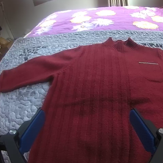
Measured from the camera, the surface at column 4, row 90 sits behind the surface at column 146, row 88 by 10.4 cm.
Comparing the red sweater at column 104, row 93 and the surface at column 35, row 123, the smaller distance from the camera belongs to the surface at column 35, row 123.
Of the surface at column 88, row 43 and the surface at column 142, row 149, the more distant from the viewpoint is the surface at column 88, row 43.
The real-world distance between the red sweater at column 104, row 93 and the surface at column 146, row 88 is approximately 12.5 cm.
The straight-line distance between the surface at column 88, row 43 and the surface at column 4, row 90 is 45.6 cm.
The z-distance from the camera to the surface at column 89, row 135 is 21.1 cm.
